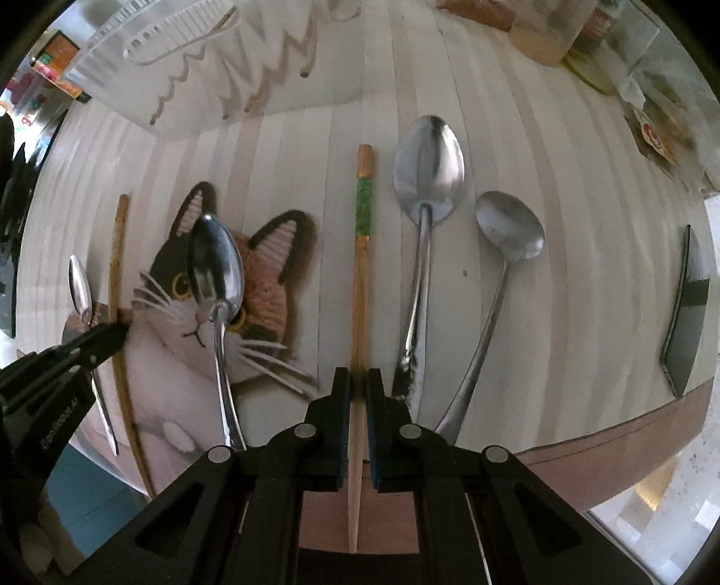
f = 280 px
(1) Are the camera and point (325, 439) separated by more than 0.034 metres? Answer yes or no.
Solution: yes
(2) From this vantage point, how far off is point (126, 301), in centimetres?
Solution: approximately 13.8 centimetres
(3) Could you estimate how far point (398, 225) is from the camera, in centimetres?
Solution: approximately 13.0 centimetres
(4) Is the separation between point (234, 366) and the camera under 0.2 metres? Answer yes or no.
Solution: yes
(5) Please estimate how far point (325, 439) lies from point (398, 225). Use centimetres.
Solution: approximately 10.1 centimetres
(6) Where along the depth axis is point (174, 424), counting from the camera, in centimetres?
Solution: approximately 13.3 centimetres
